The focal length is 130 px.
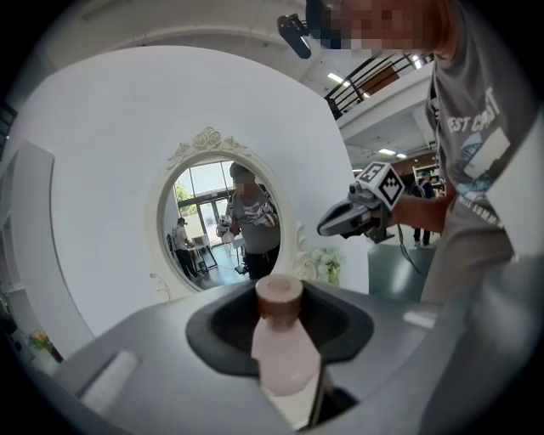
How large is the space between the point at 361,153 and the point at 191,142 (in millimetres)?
4872

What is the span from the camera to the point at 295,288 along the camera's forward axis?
82mm

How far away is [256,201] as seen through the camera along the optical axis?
52.2 cm

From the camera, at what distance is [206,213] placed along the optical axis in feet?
1.522

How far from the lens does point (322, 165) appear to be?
27.25 inches

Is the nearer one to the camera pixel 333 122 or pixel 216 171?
pixel 216 171

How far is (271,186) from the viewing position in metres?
0.513

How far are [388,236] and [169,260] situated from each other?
25.26 inches

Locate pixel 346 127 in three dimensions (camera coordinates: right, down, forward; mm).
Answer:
(1607, -2024, 2293)

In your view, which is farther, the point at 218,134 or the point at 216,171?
the point at 216,171

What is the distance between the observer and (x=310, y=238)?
623 mm

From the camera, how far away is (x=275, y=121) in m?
0.568

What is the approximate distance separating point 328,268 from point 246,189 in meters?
0.492

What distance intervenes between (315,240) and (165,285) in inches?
26.68

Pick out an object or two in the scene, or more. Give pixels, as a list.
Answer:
- small container (286,344)

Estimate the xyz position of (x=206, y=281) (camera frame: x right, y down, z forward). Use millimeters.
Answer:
(-266, 255, 441)

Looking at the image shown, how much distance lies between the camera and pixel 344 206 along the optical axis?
0.266m

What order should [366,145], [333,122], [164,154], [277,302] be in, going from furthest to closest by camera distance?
[366,145] → [333,122] → [164,154] → [277,302]
